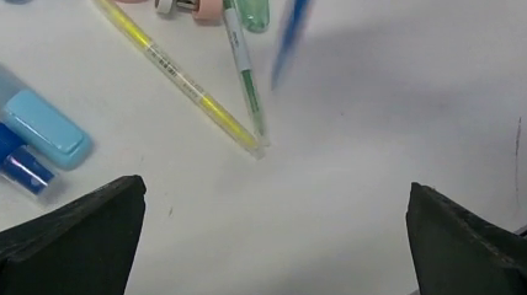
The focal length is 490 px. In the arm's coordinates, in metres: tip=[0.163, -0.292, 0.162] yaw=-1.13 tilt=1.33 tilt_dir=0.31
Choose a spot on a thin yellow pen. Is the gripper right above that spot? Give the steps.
Thin yellow pen: at (110, 9)
Spot straight below the gripper: (160, 262)
Gap right in the picture ≈ -0.051 m
Gap up in the picture ≈ 0.152 m
Picture right, in the arm's axes = (cos(yaw), sin(yaw)) = (cos(-1.13), sin(-1.13)) = (0.427, -0.904)
Picture up, in the arm's axes = (-sin(yaw), cos(yaw)) = (0.904, 0.427)
Move = gap right × picture right + gap up × picture up = -0.051 × (0.427, -0.904) + 0.152 × (0.904, 0.427) = (0.116, 0.111) m
Target = tip + move = (0.163, -0.292) + (0.116, 0.111) = (0.279, -0.181) m
Distance to move = √(0.116² + 0.111²) = 0.161 m
Lined up (within 0.02 m)? 0.161 ≥ 0.02, so no
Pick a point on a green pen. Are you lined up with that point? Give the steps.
Green pen: at (233, 23)
Spot straight below the gripper: (160, 262)
Gap right in the picture ≈ 0.028 m
Gap up in the picture ≈ 0.163 m
Picture right, in the arm's axes = (cos(yaw), sin(yaw)) = (cos(-1.13), sin(-1.13)) = (0.427, -0.904)
Picture up, in the arm's axes = (-sin(yaw), cos(yaw)) = (0.904, 0.427)
Move = gap right × picture right + gap up × picture up = 0.028 × (0.427, -0.904) + 0.163 × (0.904, 0.427) = (0.159, 0.044) m
Target = tip + move = (0.163, -0.292) + (0.159, 0.044) = (0.322, -0.248) m
Distance to move = √(0.159² + 0.044²) = 0.165 m
Lined up (within 0.02 m)? 0.165 ≥ 0.02, so no
